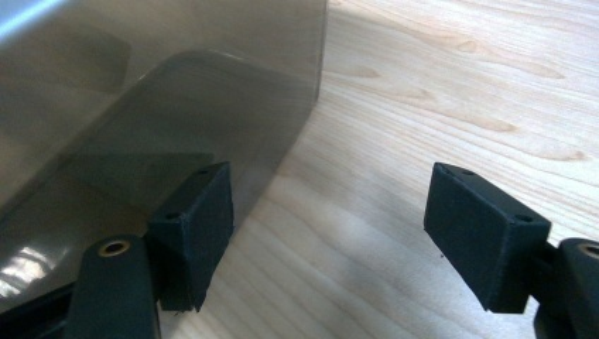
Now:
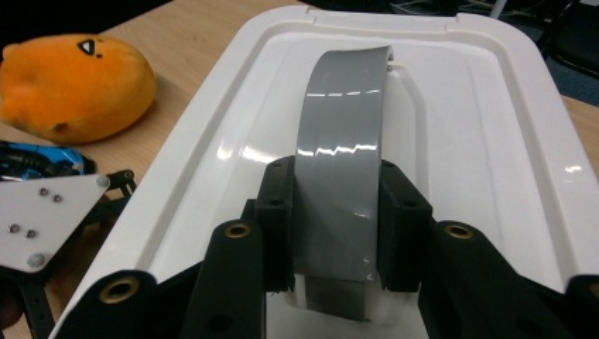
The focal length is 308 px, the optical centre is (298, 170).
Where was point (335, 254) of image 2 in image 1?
out of view
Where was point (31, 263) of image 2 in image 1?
out of view
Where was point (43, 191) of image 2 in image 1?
out of view
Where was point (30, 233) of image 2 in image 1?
out of view
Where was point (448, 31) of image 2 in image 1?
out of view
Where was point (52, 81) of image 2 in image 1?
out of view
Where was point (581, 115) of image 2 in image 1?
out of view
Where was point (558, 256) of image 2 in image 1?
out of view
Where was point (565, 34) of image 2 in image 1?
out of view
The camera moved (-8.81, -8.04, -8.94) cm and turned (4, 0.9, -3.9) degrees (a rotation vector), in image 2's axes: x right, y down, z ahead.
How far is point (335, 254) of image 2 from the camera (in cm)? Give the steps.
In image 1: out of view, so can't triangulate
Depth by eye ≈ 9.3 cm
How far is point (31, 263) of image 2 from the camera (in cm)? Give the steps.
In image 1: out of view, so can't triangulate
Depth by eye ≈ 16.0 cm
